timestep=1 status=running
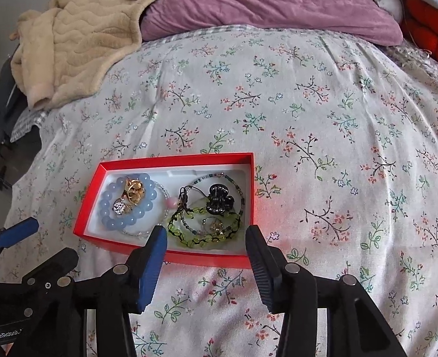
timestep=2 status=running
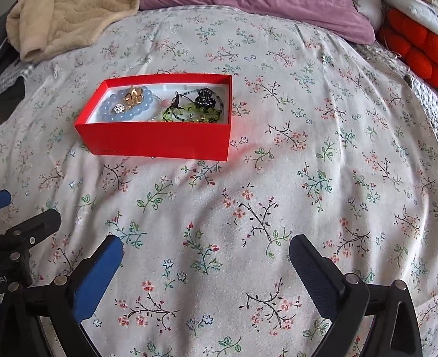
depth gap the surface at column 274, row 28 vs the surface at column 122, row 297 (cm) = 20
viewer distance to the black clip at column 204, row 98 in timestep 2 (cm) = 21
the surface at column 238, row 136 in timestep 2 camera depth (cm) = 25
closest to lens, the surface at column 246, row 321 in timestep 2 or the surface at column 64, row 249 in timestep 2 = surface at column 246, row 321 in timestep 2
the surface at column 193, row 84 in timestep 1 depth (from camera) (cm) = 32
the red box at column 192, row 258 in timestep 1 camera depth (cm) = 15
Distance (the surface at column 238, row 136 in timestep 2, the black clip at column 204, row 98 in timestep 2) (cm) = 7
